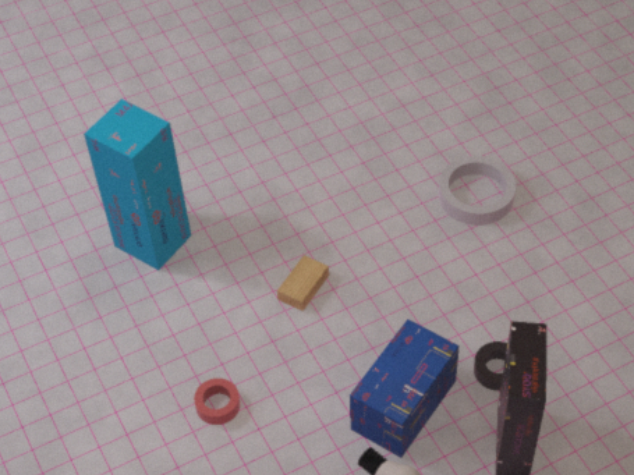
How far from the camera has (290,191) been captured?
162.1 centimetres

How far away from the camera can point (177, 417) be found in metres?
1.42

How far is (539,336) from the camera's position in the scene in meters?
1.26

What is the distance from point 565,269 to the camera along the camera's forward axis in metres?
1.52

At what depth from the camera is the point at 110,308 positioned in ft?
4.97

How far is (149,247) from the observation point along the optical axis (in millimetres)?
1515

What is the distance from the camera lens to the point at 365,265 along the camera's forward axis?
154.1 centimetres

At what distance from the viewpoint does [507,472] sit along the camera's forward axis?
1337 mm

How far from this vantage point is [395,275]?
152.9 centimetres
